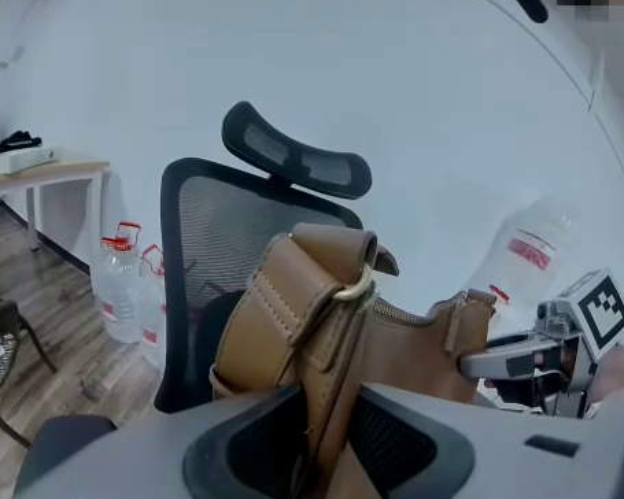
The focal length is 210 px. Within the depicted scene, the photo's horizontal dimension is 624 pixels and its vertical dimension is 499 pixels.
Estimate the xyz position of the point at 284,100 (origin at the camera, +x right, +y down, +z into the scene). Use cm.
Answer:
(-9.9, -53.2, 67.6)

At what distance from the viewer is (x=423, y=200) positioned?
73.5cm

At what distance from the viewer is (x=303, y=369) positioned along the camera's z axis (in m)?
0.09

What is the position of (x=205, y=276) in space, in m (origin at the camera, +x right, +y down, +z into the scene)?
(-0.214, 0.049, 0.388)

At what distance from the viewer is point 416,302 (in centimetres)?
85.7

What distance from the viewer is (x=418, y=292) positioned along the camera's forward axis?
84.2 centimetres

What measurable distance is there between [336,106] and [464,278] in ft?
2.90

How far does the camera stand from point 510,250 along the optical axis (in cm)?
64.8

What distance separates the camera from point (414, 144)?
2.238 ft

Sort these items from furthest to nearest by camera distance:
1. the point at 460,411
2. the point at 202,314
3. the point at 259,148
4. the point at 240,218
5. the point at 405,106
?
the point at 405,106
the point at 240,218
the point at 259,148
the point at 202,314
the point at 460,411

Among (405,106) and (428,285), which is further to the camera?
(428,285)

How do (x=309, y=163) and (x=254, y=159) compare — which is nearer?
(x=254, y=159)

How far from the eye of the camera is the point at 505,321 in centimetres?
54.4

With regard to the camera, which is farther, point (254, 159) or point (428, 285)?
point (428, 285)

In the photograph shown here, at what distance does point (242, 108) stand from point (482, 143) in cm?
84.8

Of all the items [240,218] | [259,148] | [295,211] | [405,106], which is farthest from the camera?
[405,106]

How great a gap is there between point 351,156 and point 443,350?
49.8 centimetres

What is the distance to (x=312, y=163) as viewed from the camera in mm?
500

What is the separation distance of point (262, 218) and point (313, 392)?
455mm

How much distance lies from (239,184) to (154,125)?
63.3 cm

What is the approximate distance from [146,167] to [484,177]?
4.517 feet

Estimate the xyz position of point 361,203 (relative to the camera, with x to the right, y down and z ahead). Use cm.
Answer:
(18.1, -17.3, 75.7)

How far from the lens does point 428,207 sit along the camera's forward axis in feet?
2.42
